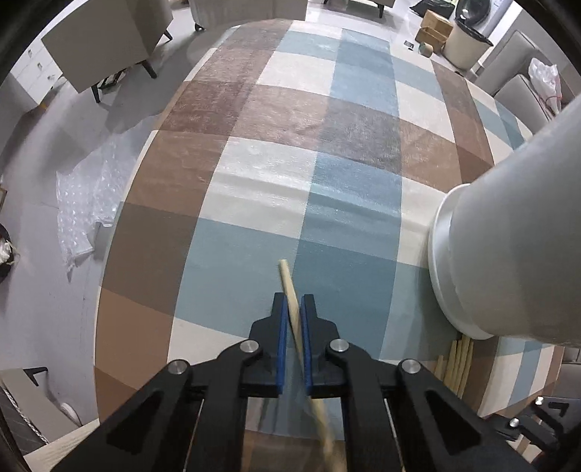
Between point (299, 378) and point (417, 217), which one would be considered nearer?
point (299, 378)

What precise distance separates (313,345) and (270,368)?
0.020 m

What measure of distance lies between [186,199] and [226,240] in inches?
1.55

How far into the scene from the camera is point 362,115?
164 mm

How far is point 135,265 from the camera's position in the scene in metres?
0.126

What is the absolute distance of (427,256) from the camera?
137 mm

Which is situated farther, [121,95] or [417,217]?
[121,95]

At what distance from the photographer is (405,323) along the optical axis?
12.7 centimetres

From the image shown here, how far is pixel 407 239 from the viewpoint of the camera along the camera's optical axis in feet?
0.462

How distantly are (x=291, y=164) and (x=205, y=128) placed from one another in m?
0.072

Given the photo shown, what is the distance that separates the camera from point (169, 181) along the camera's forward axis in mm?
140

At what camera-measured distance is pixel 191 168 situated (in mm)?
143

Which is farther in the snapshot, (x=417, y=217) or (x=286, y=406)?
(x=417, y=217)

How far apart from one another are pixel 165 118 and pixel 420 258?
0.222 m

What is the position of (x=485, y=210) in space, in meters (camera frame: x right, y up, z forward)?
(0.106, 0.015, 0.092)

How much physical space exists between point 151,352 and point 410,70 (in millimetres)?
361

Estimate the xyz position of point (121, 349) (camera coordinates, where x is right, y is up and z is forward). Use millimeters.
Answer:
(-114, -75, 111)

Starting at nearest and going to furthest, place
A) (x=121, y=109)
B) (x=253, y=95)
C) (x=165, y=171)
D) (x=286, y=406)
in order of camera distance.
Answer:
(x=286, y=406) → (x=165, y=171) → (x=253, y=95) → (x=121, y=109)

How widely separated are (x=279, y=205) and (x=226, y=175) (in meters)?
0.040

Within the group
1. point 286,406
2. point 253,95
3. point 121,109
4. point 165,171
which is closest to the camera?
point 286,406

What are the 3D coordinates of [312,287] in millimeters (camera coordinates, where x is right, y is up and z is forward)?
(12, -29, 130)

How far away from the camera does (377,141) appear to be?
15.8 centimetres

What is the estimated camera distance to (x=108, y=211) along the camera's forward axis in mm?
432
